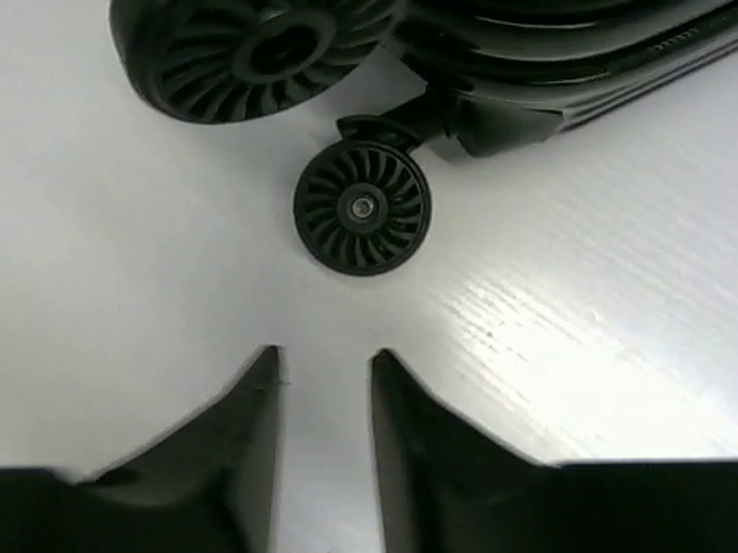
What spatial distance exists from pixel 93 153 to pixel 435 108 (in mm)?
158

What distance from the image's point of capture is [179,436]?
0.291ft

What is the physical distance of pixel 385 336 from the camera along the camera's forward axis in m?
0.26

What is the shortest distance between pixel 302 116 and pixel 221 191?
49 mm

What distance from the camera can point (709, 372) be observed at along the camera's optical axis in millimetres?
245

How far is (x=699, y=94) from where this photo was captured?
10.06 inches

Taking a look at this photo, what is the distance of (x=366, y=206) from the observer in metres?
0.23

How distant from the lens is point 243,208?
0.27 meters

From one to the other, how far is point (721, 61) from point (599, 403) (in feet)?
0.49

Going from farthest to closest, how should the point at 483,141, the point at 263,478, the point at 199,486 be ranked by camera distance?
the point at 483,141, the point at 263,478, the point at 199,486

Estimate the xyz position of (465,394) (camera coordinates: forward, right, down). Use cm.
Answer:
(25.2, 3.9, 4.8)

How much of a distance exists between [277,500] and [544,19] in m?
0.20

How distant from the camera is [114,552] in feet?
0.14

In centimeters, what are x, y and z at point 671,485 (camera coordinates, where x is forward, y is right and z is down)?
(3.5, 1.7, 1.2)

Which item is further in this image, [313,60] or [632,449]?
[632,449]

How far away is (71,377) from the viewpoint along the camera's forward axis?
0.881 ft

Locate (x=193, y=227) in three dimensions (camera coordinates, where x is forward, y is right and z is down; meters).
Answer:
(0.269, -0.078, -0.022)

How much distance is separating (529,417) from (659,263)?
0.08m

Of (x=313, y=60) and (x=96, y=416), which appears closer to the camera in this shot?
(x=313, y=60)

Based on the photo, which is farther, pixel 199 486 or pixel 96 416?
pixel 96 416

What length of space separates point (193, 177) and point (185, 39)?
0.614 feet

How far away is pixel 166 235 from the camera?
0.887 ft

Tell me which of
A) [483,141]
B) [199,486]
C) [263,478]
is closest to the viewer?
[199,486]
